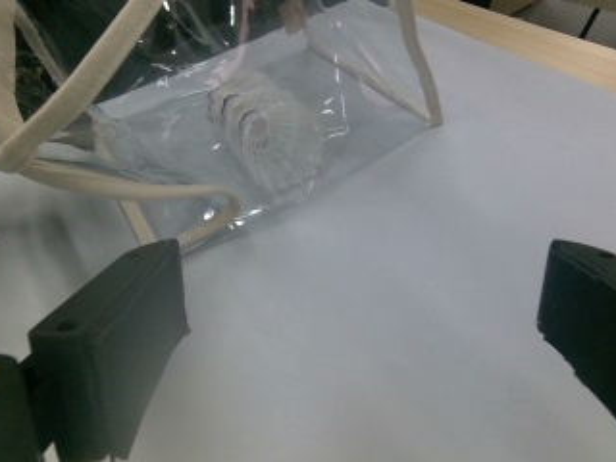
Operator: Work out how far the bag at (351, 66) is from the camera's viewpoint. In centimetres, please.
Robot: Close to 41.9 cm.
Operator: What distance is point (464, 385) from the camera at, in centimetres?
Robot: Estimated at 20.0 cm.
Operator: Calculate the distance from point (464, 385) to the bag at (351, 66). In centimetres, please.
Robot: Estimated: 32.7 cm.
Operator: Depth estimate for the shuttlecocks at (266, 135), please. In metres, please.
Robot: About 0.359 m.
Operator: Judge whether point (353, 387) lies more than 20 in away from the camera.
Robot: no
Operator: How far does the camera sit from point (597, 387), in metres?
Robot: Around 0.078 m.
